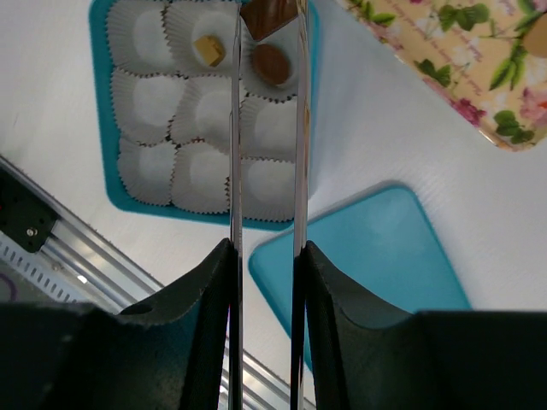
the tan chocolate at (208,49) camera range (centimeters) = 28.5
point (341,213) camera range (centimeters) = 32.5
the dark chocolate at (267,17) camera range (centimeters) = 18.6
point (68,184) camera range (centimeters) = 38.3
